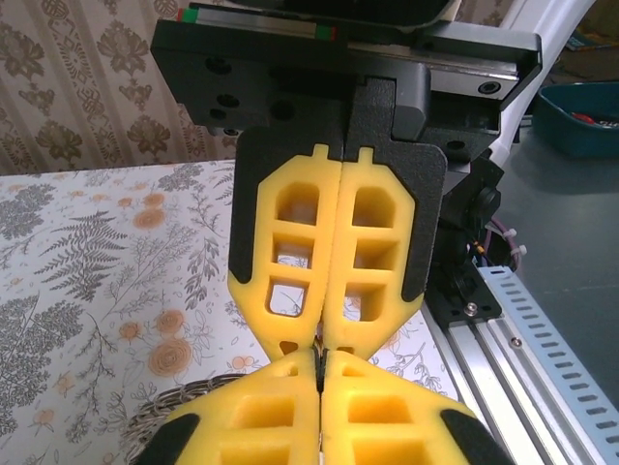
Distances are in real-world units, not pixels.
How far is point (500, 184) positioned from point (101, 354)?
0.566 m

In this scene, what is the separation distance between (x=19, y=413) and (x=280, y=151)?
1.200ft

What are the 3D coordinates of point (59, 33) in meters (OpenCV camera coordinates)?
(-0.343, -0.270, 0.505)

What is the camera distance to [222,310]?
0.394 m

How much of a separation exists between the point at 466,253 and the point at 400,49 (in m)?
0.364

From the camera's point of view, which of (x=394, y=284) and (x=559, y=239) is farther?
(x=559, y=239)

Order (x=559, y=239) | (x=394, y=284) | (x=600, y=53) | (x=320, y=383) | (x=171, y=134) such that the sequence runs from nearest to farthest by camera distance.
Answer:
(x=320, y=383), (x=394, y=284), (x=559, y=239), (x=171, y=134), (x=600, y=53)

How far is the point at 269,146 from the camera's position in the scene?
9.5cm

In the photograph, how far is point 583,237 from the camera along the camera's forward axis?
0.485m

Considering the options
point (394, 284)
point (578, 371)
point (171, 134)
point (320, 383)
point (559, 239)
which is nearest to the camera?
point (320, 383)

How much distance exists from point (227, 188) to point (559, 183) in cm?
50.5

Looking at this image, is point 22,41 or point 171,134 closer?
point 22,41

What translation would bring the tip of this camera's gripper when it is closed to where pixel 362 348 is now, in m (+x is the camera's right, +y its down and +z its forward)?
(0.011, -0.004, 0.005)

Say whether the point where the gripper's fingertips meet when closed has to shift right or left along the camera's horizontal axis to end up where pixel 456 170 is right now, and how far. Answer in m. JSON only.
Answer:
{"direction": "right", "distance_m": 0.050}

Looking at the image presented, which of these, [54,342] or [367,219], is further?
[54,342]

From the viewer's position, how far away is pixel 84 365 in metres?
0.346

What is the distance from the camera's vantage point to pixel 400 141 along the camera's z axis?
9.5 cm

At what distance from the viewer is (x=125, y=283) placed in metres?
0.418

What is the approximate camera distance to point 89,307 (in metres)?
0.393

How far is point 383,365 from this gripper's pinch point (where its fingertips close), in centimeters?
28.0

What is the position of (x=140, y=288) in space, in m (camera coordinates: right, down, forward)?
(-0.190, 0.061, 0.413)

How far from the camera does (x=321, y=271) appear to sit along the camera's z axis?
0.096m

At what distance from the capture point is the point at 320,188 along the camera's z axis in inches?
3.74

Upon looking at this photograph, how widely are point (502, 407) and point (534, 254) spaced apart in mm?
216

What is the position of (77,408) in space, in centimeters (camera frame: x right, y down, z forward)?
(-20.0, 14.9, 31.7)

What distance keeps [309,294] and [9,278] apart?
47.2 cm

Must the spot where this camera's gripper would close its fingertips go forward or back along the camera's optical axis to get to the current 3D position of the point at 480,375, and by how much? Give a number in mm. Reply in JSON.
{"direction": "forward", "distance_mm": 253}
